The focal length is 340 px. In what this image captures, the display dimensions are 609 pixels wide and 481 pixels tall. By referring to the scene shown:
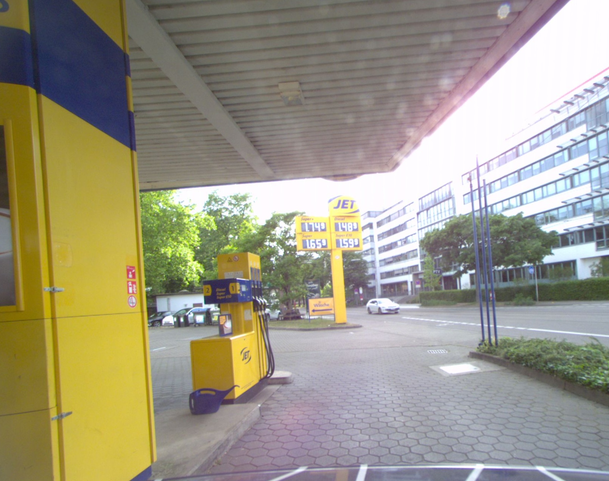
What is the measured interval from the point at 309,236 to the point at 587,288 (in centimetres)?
2318

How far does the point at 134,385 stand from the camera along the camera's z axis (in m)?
2.76

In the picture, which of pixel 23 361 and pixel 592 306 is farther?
pixel 592 306

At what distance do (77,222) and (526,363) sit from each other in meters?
6.58

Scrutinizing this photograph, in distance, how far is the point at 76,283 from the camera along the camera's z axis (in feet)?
8.15

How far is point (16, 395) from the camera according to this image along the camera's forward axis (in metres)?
2.01

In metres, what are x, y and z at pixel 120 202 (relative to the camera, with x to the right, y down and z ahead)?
(-1.35, -0.26, 2.99)

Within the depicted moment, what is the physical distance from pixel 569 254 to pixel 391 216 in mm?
43785

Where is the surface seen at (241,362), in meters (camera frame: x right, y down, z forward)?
(-0.88, 1.79, 5.03)

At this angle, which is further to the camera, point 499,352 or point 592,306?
point 592,306

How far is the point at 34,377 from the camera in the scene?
82.5 inches

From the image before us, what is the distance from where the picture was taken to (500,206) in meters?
44.3

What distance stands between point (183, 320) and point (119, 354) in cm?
2769

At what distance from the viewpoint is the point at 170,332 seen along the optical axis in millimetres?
25191

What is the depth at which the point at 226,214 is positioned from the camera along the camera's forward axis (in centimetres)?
6444

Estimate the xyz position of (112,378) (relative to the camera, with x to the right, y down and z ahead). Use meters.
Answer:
(-1.33, 0.99, 2.60)

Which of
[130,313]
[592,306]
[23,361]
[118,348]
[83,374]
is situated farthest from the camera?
[592,306]

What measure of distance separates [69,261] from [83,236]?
0.21m

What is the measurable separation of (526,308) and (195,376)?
25753 millimetres

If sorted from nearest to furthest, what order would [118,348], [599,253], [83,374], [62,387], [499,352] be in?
[62,387] → [83,374] → [118,348] → [499,352] → [599,253]

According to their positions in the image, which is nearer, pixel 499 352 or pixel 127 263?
pixel 127 263

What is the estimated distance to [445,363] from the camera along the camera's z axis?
7588mm

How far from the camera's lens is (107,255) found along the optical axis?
2.79 meters
